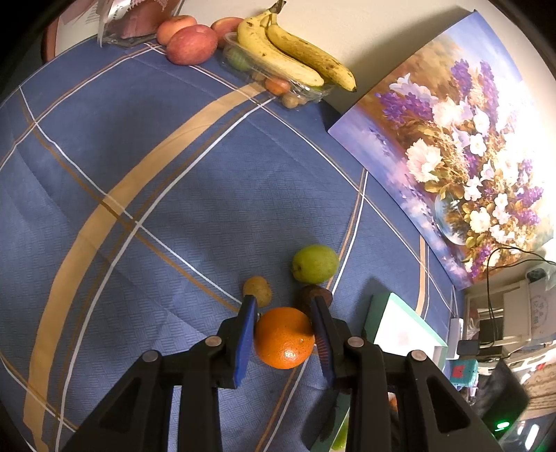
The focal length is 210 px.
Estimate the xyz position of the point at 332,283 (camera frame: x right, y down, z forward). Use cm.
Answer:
(5.8, 4.5, 23.5)

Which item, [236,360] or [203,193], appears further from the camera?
[203,193]

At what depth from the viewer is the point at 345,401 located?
181 mm

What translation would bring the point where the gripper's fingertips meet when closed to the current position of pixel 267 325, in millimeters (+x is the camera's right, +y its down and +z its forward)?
(-7, 7, -26)

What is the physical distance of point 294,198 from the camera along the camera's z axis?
9.31 inches

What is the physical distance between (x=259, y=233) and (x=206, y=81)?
0.756ft

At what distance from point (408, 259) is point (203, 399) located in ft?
1.247

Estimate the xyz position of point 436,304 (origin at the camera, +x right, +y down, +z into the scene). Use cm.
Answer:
(34.3, 13.2, 36.8)

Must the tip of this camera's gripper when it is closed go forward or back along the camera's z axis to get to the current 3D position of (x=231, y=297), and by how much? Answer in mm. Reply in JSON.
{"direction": "forward", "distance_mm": 46}

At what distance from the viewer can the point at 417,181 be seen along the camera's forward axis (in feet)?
1.037

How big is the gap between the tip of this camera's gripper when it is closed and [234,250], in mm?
77

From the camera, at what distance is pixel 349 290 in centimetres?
24.5

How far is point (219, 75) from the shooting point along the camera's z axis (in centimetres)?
23.4

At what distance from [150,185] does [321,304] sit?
171 millimetres

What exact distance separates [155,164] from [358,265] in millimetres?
258

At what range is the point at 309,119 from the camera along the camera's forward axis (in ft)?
0.979

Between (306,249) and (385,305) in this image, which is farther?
(385,305)

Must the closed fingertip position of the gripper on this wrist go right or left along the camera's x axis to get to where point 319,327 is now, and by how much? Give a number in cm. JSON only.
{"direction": "right", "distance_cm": 1.8}

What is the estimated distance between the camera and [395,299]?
0.251m

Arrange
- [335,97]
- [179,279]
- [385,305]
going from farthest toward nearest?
[335,97] → [385,305] → [179,279]

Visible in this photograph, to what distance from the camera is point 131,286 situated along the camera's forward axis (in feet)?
0.445

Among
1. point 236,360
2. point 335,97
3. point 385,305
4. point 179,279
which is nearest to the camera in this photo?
point 236,360

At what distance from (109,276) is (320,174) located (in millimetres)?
263

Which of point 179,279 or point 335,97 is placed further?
point 335,97

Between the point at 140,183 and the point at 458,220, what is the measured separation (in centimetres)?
52.7

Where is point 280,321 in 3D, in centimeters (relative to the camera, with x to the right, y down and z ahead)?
(0.0, 4.0, 10.5)

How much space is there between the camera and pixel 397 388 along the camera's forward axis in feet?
0.203
